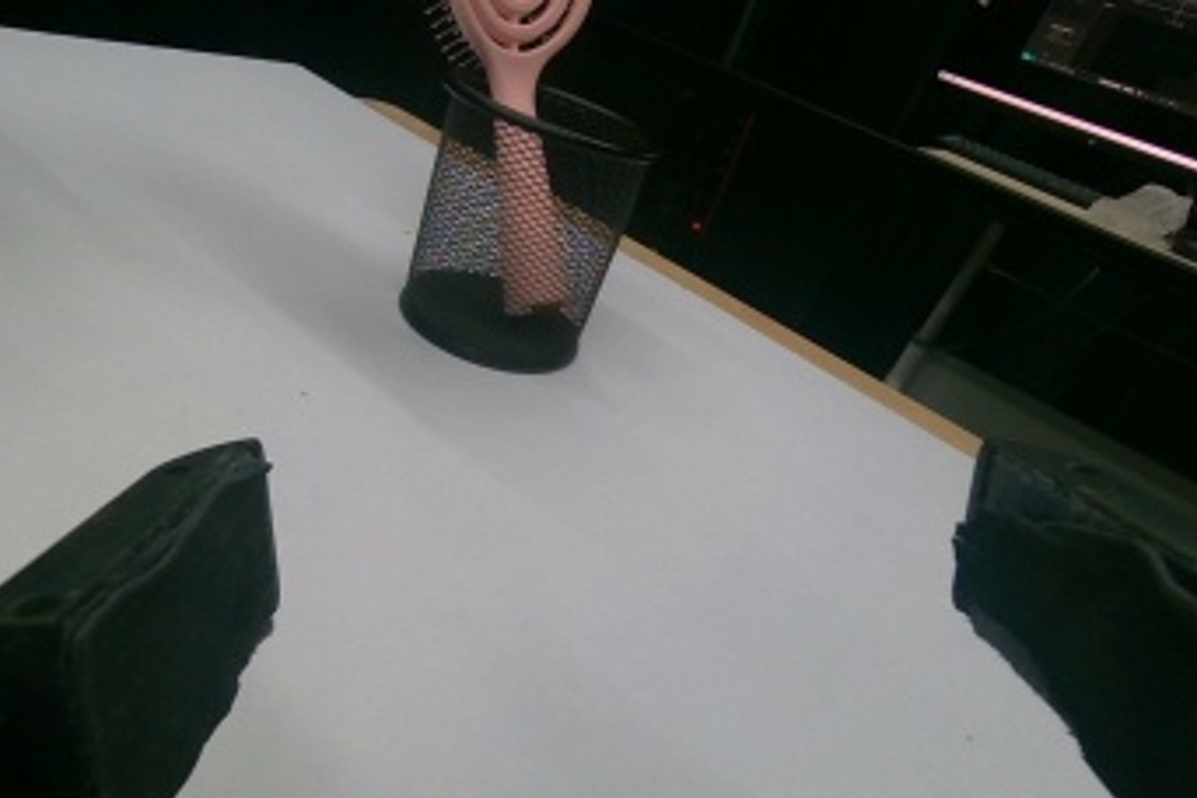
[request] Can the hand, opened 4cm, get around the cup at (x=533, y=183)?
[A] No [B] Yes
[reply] A
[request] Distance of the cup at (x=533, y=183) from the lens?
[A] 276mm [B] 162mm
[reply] A
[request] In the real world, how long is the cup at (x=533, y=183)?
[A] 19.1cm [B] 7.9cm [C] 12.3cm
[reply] C
